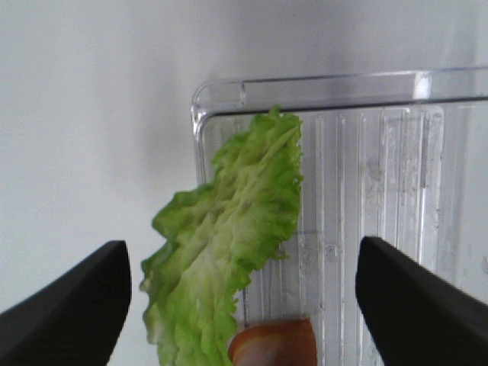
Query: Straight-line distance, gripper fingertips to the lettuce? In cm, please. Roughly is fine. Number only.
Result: 4
